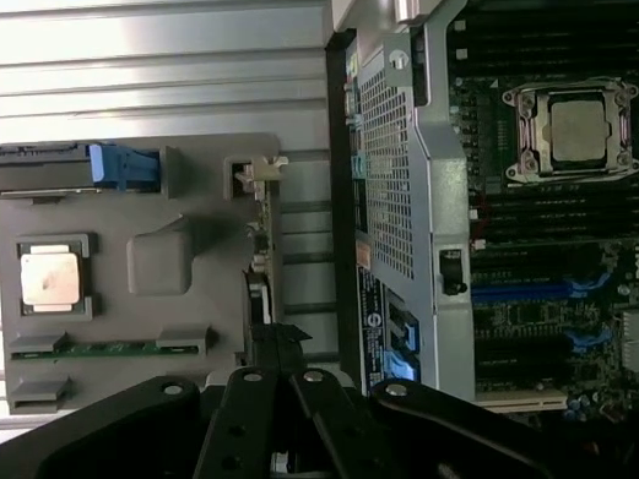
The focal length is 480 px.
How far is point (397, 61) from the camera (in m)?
0.22
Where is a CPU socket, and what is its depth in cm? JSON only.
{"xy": [574, 124], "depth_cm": 34.7}
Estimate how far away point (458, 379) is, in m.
0.21
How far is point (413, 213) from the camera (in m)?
0.23
